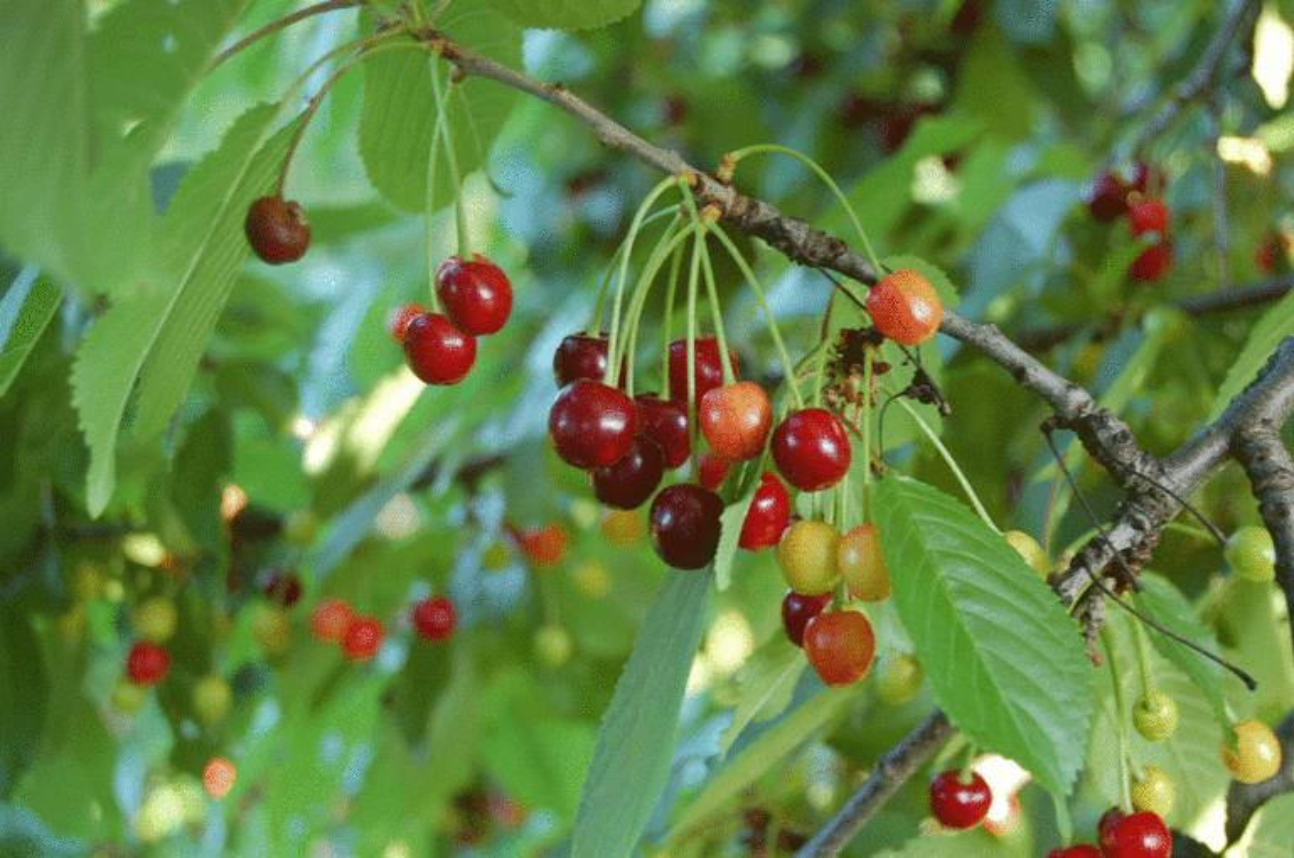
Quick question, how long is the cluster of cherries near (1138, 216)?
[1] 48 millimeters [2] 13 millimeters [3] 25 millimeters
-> 1
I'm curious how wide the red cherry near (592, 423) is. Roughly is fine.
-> 20 millimeters
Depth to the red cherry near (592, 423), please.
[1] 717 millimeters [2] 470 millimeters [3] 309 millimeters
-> 3
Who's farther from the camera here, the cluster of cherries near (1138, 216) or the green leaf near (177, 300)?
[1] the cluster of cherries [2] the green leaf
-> 1
